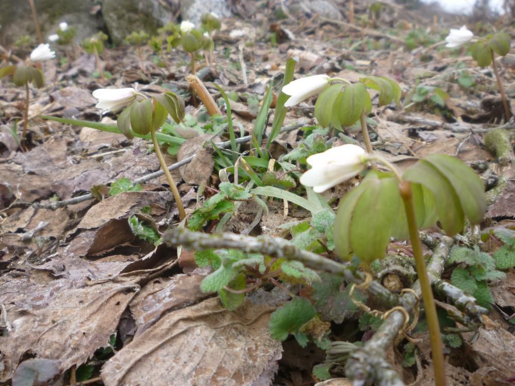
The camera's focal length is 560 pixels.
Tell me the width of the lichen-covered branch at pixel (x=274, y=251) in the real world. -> 0.5 cm
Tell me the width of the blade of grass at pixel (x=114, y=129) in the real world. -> 0.4 cm
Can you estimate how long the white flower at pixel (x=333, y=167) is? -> 1.9 cm
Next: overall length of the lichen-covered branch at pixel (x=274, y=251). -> 6.3 cm
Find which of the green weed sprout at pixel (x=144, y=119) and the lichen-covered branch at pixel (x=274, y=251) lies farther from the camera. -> The green weed sprout
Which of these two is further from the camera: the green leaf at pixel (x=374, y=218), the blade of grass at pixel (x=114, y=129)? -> The blade of grass
